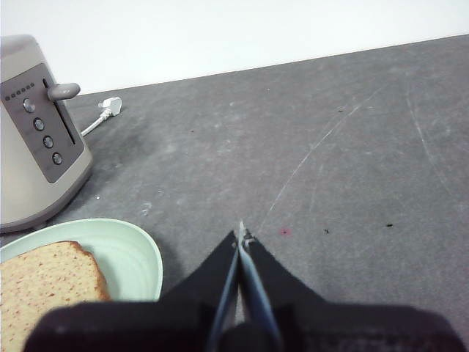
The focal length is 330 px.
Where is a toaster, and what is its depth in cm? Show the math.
Position in the image: (46, 160)
Opposite edges: (46, 60), (46, 220)
Apparent span = 220 − 60 = 160 px
Physical span ≈ 17.9 cm
Distance = focal length × physical span ÷ apparent span = 330 × 17.9 ÷ 160 = 36.9 cm
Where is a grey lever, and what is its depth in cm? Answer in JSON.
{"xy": [59, 92], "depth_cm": 36.3}
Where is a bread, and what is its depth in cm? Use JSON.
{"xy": [54, 275], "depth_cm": 27.8}
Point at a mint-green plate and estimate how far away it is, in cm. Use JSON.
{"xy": [126, 253], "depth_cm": 30.8}
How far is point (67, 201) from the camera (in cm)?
39.3
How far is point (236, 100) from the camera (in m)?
0.61
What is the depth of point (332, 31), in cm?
71.4
